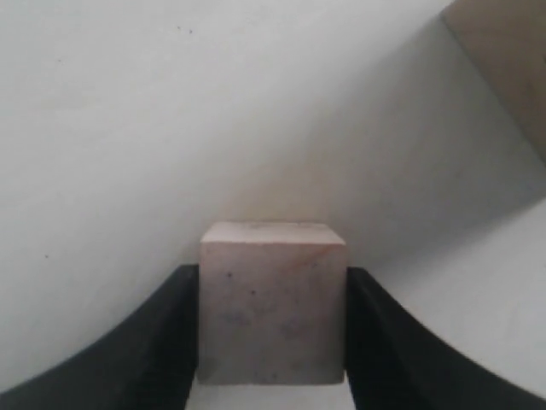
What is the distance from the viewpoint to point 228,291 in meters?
0.11

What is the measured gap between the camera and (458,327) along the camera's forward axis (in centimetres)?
15.7

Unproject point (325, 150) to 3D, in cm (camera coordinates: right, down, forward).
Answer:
(2.0, -1.3, 15.3)

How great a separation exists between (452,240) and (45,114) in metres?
0.15

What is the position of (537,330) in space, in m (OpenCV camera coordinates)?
(0.099, 0.054, 0.158)

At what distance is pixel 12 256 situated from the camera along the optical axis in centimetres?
15.1

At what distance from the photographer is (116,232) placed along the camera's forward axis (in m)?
0.15

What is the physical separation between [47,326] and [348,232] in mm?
114

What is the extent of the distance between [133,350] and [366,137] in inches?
4.27

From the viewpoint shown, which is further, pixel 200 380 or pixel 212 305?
pixel 212 305

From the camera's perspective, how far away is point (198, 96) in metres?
0.15

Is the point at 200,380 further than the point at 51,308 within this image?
No

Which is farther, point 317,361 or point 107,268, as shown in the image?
point 107,268

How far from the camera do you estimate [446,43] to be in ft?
0.50

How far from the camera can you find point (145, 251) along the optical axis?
0.15 meters

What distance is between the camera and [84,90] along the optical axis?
0.15 m

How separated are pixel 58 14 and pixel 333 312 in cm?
13.5

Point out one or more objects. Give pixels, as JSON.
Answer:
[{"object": "small cube", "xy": [273, 312]}]
